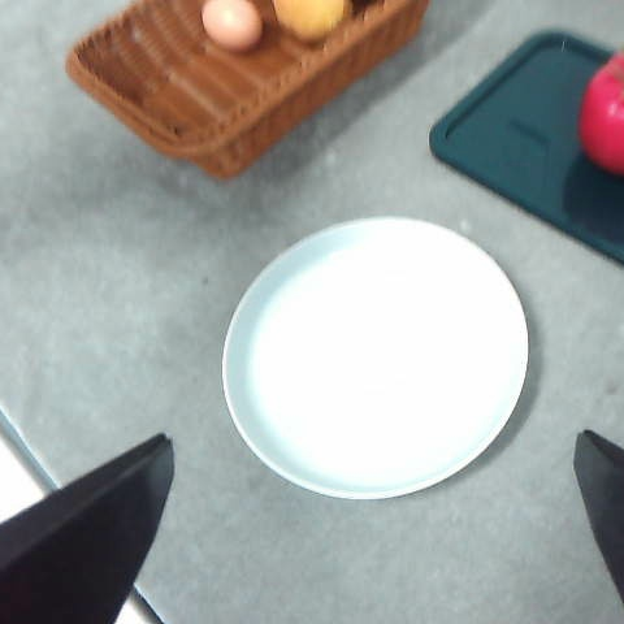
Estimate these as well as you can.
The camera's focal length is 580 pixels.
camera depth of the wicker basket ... 50 cm.
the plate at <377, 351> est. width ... 18 cm.
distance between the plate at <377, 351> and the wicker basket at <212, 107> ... 28 cm.
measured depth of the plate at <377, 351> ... 37 cm.
